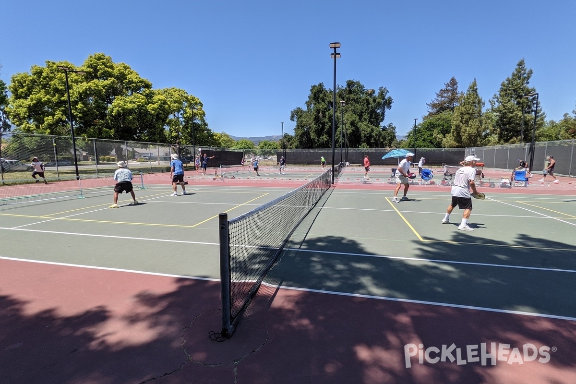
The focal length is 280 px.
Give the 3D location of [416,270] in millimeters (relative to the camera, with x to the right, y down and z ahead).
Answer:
(2232, 1373, 4875)

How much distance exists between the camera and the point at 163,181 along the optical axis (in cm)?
2245

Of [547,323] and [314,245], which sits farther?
[314,245]

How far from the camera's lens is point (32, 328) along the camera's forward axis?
329 cm

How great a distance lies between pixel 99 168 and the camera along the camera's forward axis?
2428 centimetres

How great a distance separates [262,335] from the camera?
10.3ft

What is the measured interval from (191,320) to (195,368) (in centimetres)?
82

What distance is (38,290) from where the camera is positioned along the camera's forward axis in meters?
4.19

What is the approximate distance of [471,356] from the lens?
2.81 meters

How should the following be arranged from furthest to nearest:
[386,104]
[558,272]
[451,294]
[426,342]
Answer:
[386,104], [558,272], [451,294], [426,342]

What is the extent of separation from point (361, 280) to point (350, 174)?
2762cm

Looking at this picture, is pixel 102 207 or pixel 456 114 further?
pixel 456 114

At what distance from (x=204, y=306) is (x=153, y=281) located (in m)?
1.31

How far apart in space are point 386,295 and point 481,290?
4.88 ft

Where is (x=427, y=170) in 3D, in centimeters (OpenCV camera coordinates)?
(985, -154, 1975)

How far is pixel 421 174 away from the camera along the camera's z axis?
1991 centimetres

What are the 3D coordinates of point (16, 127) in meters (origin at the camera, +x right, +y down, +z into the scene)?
(-26.94, -6.41, 27.83)

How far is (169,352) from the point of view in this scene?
9.43 feet

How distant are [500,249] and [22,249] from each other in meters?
10.2

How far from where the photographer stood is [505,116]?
42.8 metres

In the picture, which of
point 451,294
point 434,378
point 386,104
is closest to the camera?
point 434,378

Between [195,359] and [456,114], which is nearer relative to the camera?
[195,359]

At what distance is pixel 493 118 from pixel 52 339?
192ft
